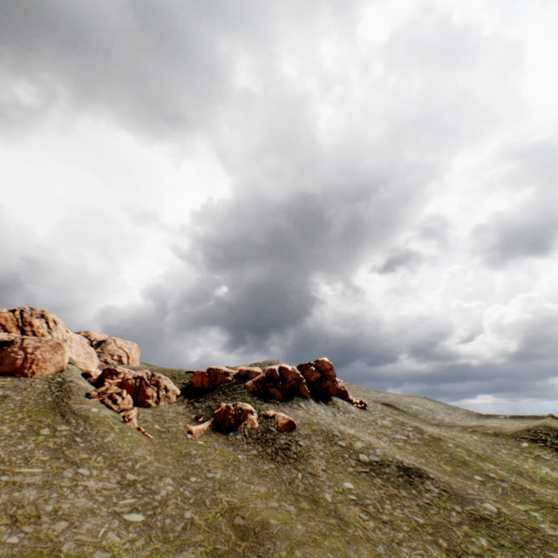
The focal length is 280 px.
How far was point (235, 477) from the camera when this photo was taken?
29.2 metres

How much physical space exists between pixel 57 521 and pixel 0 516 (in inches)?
132

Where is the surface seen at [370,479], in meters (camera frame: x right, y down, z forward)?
(10.32, 22.55, 31.31)

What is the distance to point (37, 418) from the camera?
29.2 meters

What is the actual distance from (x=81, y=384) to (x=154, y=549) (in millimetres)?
28356

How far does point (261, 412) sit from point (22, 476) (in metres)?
26.8

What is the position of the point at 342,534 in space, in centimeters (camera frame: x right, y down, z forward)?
(528, 2137, 2330)

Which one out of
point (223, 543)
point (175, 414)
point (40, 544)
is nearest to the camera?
point (40, 544)

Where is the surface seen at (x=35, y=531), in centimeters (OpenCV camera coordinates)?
(-1598, 1655, 1830)

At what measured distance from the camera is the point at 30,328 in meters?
56.7

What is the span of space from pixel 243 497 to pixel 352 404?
34246 mm

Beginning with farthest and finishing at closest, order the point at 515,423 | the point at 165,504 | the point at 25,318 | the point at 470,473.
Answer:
the point at 515,423 > the point at 25,318 > the point at 470,473 > the point at 165,504

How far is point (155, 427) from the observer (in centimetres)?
3712

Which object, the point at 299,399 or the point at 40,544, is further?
the point at 299,399

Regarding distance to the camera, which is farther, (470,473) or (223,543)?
(470,473)

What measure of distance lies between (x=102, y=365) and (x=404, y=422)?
2644 inches

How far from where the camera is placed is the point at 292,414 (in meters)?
42.4

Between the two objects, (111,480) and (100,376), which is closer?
(111,480)

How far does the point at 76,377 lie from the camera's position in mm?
41500

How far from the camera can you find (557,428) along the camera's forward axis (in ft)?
165

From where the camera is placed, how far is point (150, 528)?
840 inches

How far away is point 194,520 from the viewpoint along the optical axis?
22.8 meters

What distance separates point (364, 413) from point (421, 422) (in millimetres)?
20665
